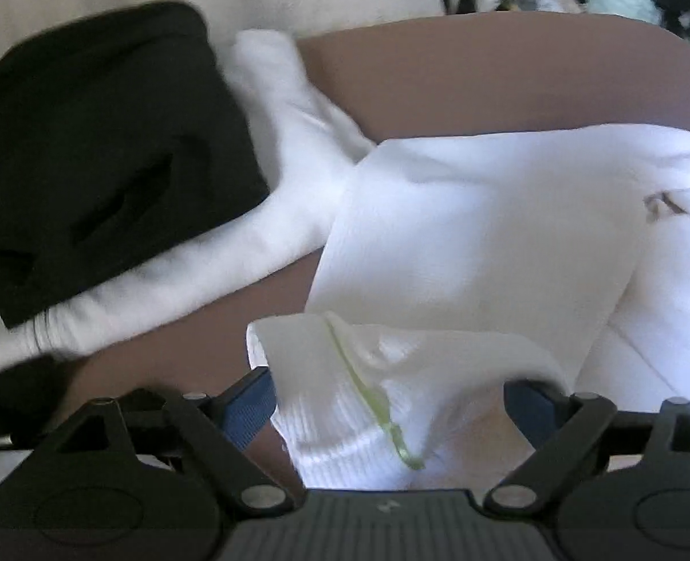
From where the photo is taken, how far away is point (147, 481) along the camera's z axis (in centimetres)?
6.2

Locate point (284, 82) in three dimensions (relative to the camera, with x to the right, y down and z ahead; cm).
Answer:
(-5.5, -17.0, 34.0)

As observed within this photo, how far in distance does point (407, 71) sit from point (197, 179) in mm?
297

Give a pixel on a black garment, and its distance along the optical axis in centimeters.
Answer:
[95,149], 24.2 centimeters

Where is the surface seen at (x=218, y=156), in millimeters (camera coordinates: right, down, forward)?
(-80, -77, 252)

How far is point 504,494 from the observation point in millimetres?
59

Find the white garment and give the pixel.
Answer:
[496, 240]

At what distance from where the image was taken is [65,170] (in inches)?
9.26

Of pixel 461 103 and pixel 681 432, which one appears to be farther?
pixel 461 103

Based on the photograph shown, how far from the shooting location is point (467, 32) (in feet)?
1.656

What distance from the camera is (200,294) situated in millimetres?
251

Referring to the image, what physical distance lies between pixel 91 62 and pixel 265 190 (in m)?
0.205

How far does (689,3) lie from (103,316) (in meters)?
1.484

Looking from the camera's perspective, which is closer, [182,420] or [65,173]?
[182,420]

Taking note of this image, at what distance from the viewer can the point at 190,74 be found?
0.937 feet

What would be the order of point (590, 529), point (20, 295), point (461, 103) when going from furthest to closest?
point (461, 103), point (20, 295), point (590, 529)

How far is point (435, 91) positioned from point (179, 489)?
42.7 cm

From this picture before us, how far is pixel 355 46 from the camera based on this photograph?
47.7 centimetres

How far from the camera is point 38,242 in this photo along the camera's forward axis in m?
0.222
